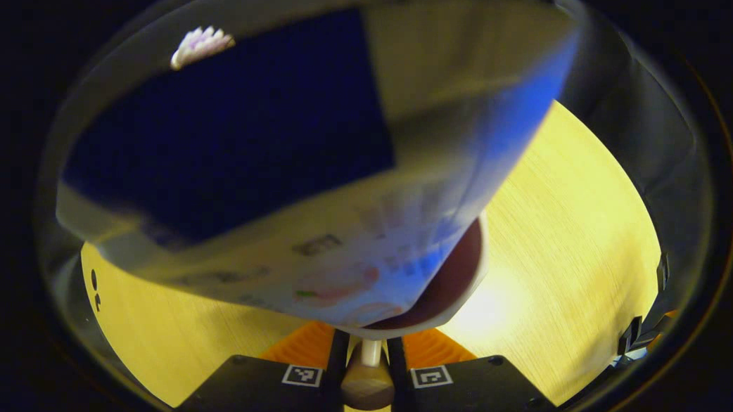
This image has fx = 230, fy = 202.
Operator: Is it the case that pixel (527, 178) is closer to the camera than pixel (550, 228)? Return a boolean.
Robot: false
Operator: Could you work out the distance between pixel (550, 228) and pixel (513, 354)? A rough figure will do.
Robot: 160 mm
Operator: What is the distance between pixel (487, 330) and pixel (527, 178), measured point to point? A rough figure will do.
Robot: 199 mm
